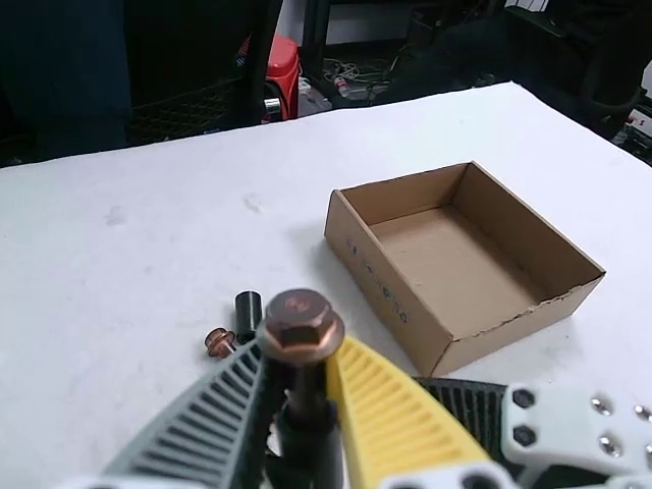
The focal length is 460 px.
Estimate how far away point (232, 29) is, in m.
0.71
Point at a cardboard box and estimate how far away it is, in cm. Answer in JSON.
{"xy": [465, 272], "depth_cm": 44.3}
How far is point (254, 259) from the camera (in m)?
0.41
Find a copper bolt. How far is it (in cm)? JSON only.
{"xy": [218, 341], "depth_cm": 33.4}
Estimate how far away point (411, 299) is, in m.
0.35
